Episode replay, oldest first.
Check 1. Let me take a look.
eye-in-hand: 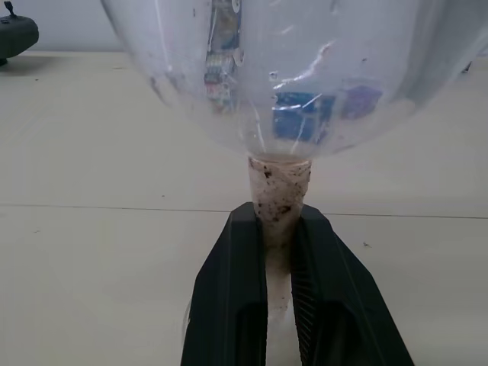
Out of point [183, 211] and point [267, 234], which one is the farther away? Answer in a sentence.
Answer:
Of point [183, 211] and point [267, 234], the one farther from the camera is point [183, 211].
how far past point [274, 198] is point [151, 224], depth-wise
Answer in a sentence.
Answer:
The depth of point [151, 224] exceeds that of point [274, 198] by 104 mm.
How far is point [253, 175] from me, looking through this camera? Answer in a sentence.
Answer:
As far as I can tell, point [253, 175] is 74 mm from the camera.
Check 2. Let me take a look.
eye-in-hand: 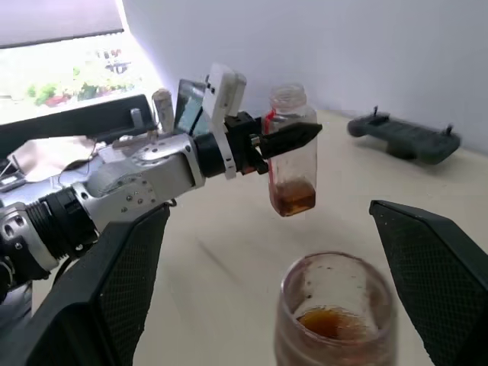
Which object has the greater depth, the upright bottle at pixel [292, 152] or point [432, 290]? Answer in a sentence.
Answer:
Between the upright bottle at pixel [292, 152] and point [432, 290], the more distant from the lens is the upright bottle at pixel [292, 152].
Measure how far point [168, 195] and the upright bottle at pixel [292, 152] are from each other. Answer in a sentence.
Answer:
The 3D distance between point [168, 195] and the upright bottle at pixel [292, 152] comes to 148 mm.
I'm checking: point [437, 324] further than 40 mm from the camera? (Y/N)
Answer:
Y
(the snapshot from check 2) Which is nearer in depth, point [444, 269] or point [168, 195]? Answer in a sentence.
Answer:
Of point [444, 269] and point [168, 195], the camera is closer to point [444, 269].
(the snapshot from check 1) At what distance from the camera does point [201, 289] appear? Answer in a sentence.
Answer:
Seen from the camera, point [201, 289] lies at a depth of 63 mm.
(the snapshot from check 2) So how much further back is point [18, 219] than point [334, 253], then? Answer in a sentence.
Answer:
The depth offset of point [18, 219] relative to point [334, 253] is 89 mm.
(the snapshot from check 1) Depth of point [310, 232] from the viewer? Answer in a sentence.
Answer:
The camera depth at point [310, 232] is 75 mm.
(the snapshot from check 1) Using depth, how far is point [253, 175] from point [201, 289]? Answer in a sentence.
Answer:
The direct distance between point [253, 175] and point [201, 289] works out to 29 mm.
